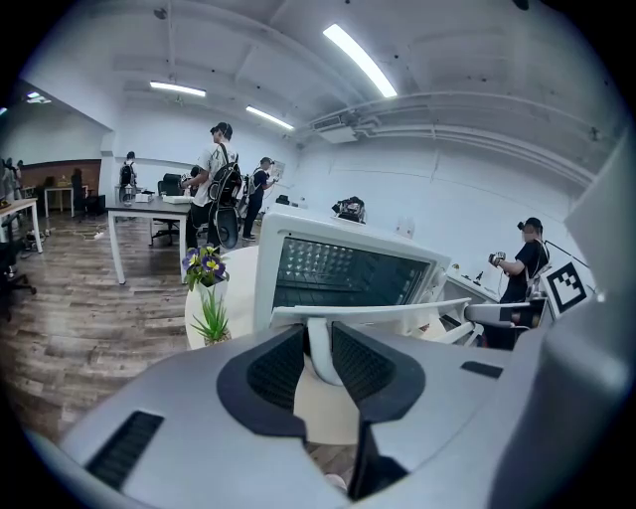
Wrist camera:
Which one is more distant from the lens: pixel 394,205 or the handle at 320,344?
Farther: pixel 394,205

